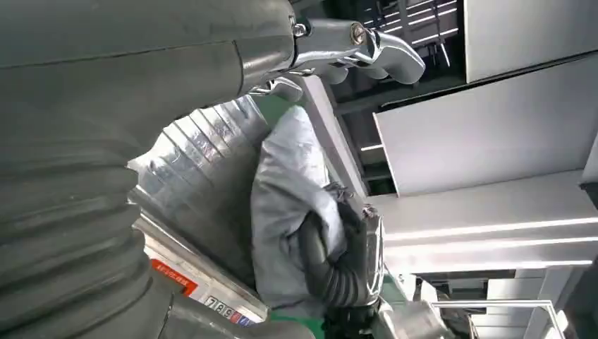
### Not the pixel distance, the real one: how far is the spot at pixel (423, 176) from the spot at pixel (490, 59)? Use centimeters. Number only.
105

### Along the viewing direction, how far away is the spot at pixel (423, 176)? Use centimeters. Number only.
270

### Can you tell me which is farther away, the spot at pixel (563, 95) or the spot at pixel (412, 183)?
spot at pixel (412, 183)

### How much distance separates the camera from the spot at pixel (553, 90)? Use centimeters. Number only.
207

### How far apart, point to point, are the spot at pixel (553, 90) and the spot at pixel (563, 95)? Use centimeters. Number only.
8

